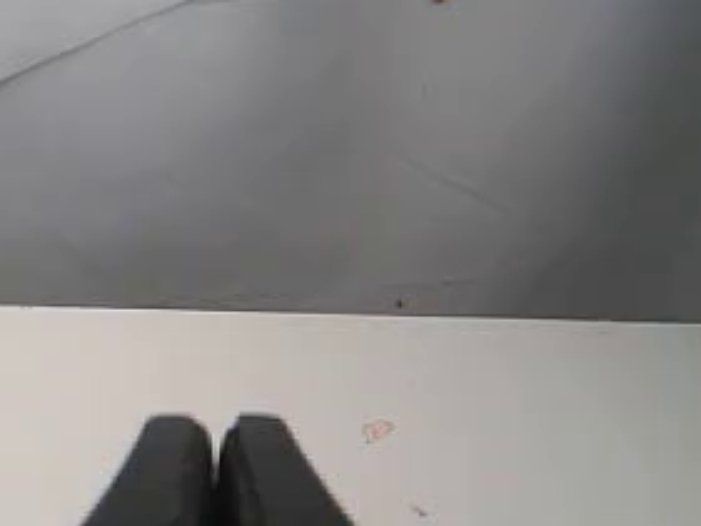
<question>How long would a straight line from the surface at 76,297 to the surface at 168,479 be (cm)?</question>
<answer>~91.4 cm</answer>
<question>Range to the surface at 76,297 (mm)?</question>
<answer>~999 mm</answer>
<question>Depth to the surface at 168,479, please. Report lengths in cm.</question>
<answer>~10.9 cm</answer>
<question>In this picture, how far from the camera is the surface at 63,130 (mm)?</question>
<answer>~944 mm</answer>
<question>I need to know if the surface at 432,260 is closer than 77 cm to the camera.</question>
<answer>nope</answer>
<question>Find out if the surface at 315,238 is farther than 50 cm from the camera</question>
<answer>yep</answer>
